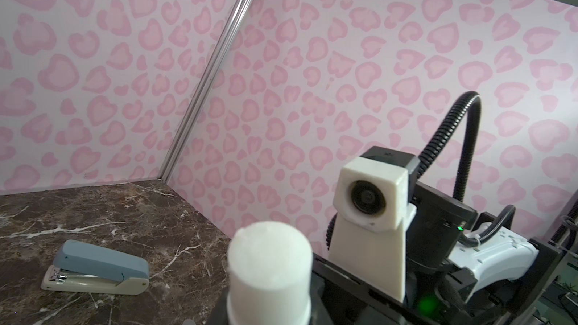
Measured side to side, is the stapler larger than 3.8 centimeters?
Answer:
Yes.
